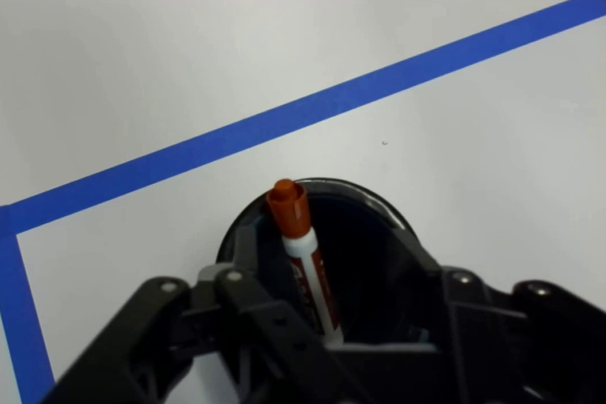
How wide does the hand have to open to take the orange-red cap? Report lengths in mm. Format: JSON
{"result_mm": 17}

